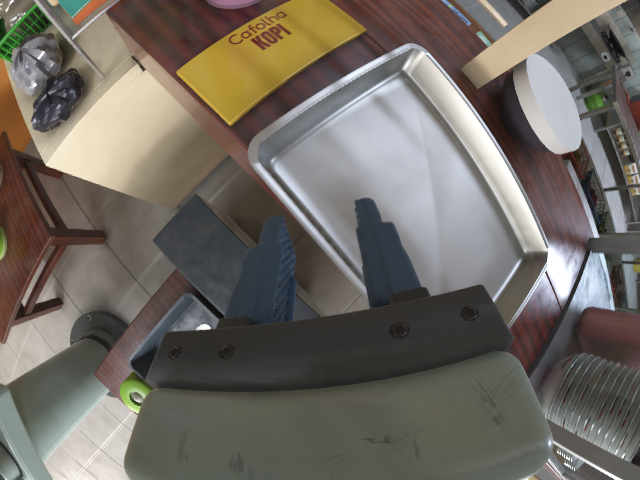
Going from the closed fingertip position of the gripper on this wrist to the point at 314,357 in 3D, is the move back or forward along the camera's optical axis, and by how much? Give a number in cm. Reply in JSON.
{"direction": "back", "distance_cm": 9.6}

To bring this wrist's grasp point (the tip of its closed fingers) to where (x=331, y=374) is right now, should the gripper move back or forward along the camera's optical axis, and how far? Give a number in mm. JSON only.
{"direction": "back", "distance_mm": 100}

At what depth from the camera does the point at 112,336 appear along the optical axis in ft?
3.253

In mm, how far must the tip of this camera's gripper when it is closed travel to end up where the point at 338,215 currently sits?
121

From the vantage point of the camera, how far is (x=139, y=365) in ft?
1.896

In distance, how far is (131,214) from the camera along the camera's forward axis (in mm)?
1063

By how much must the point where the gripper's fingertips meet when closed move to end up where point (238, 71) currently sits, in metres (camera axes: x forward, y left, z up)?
(0.093, 0.089, 0.174)

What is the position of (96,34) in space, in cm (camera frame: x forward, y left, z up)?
(31.1, 46.2, 42.5)

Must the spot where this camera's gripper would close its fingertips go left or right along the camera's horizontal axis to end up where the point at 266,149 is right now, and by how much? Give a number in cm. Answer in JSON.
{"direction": "left", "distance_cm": 5.0}

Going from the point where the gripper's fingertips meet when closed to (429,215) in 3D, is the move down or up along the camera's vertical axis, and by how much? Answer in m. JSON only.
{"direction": "up", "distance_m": 0.021}

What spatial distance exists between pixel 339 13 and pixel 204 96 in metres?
0.207

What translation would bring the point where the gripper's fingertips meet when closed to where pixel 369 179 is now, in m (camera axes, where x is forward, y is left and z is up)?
(0.125, -0.050, 0.057)

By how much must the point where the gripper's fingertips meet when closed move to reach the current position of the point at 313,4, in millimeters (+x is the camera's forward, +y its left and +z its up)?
(109, 10, 299)

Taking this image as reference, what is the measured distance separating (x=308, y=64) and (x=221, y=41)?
0.350 ft

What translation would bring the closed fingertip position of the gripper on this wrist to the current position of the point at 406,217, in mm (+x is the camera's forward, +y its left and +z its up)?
(134, -92, 18)

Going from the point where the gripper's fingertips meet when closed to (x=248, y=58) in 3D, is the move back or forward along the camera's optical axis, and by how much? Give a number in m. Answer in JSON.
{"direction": "forward", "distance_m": 0.094}

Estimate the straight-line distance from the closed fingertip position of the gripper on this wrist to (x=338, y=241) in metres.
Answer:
0.120

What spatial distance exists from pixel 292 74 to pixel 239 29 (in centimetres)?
9.5

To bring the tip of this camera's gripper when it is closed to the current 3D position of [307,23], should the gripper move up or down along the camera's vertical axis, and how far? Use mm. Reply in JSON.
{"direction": "up", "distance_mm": 258}

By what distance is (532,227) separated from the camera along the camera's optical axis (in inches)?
11.56
